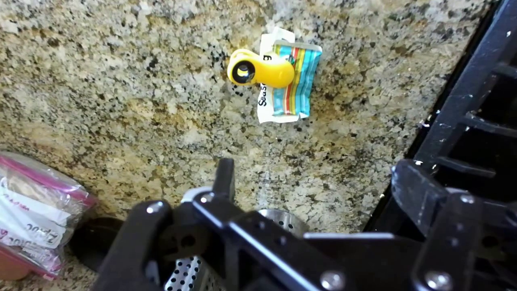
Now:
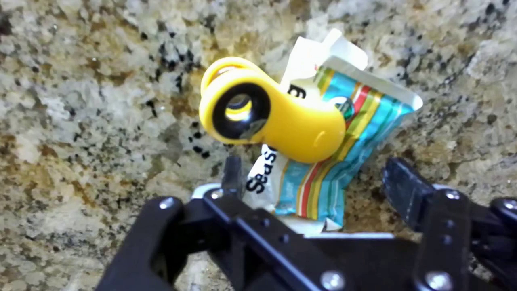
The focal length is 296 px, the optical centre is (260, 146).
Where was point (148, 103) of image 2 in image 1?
[212, 77]
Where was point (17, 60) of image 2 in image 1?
[161, 72]
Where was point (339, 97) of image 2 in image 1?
[286, 55]
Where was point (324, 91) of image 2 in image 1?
[279, 54]
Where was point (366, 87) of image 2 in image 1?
[296, 48]
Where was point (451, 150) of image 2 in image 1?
[358, 65]
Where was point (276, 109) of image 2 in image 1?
[257, 68]
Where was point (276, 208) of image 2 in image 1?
[274, 111]
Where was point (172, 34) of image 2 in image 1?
[214, 46]
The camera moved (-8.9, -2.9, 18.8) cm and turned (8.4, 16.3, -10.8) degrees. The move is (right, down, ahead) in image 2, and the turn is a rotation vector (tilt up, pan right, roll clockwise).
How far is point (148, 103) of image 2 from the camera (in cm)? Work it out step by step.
In image 1: (212, 77)
Lens distortion: small
With the camera's turn undone = (212, 77) rotated by (-8.4, -16.3, 10.8) degrees = (133, 101)
Parallax in x = 133 − 148 = -15 px
Pixels from centre = 133 − 260 = -127 px
Depth = (focal length × move right − pixels from centre × move ahead) ÷ parallax = (296 × (-8.9) − (-127) × 18.8) ÷ (-15) = (-2634.4 − (-2387.6)) ÷ (-15) = -246.8 ÷ (-15) = 16.5 cm
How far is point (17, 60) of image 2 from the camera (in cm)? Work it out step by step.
In image 1: (161, 72)
Lens distortion: small
With the camera's turn undone = (161, 72) rotated by (-8.4, -16.3, 10.8) degrees = (75, 82)
Parallax in x = 75 − 17 = 58 px
Pixels from centre = 75 − 260 = -185 px
Depth = (focal length × move right − pixels from centre × move ahead) ÷ parallax = (296 × (-8.9) − (-185) × 18.8) ÷ 58 = (-2634.4 − (-3478)) ÷ 58 = 843.6 ÷ 58 = 14.5 cm
